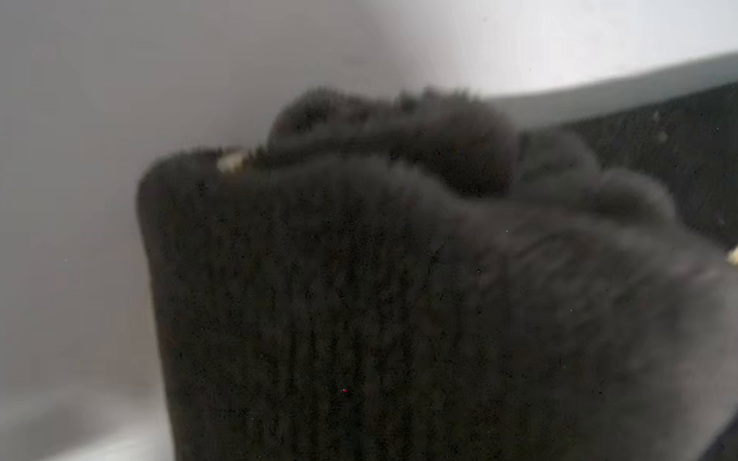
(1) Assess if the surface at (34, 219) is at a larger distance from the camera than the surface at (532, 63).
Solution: No.
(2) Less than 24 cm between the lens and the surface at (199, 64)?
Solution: Yes.
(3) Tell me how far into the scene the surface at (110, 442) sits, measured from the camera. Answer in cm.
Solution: 11.2 cm.
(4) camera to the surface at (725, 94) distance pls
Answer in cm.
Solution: 20.9 cm.
